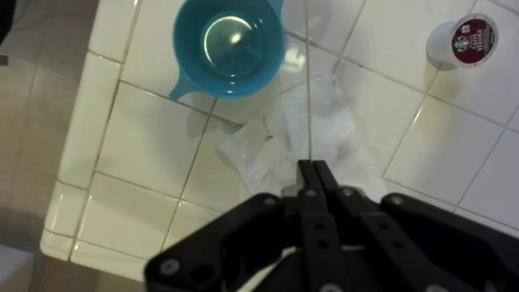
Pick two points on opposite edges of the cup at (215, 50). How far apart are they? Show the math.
Real size ≈ 9.6 cm
Edge pixels: (173, 50), (285, 50)
Size in pixels = 285 − 173 = 112 px
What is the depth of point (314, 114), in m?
0.325
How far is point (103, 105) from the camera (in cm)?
32.6
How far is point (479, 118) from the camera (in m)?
0.350
